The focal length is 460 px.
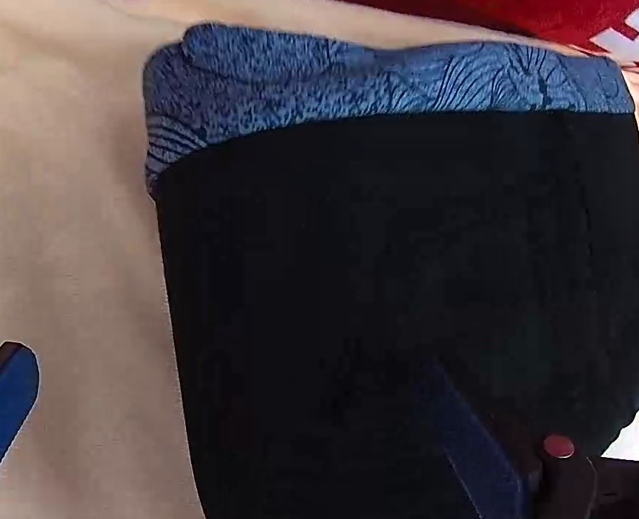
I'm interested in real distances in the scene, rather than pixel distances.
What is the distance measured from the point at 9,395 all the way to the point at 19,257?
0.08 m

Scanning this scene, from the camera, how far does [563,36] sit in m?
0.29

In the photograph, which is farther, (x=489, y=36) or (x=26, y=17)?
(x=489, y=36)

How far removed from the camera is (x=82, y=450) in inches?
5.67

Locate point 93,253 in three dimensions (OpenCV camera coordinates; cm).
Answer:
(-8.5, -0.1, 15.6)

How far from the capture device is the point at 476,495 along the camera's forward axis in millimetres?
83

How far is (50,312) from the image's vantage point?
0.475 ft

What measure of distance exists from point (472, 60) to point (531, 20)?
165 millimetres

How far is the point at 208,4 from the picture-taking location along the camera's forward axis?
188 millimetres

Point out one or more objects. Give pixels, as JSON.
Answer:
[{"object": "blue patterned band", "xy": [368, 82]}, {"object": "black pants", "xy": [405, 303]}]

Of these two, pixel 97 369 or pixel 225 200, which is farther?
pixel 97 369

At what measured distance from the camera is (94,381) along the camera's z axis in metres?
0.15

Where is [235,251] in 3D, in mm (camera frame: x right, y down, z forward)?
(-22, -2, 119)

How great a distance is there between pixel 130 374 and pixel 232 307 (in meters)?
0.07

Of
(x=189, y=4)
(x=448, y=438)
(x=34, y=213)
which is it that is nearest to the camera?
(x=448, y=438)

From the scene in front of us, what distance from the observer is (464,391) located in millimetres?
100

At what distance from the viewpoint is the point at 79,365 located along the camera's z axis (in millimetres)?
147
